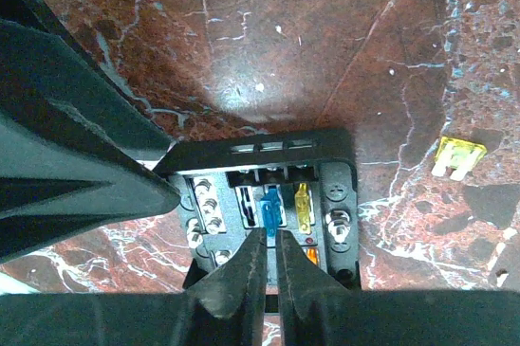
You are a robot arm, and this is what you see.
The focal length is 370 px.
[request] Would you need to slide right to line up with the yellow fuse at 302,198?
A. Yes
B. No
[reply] A
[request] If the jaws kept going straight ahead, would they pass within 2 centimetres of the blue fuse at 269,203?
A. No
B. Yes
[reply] B
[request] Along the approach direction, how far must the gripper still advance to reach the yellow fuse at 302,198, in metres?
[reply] 0.012 metres
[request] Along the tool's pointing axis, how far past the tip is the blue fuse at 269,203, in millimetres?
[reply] 11 millimetres
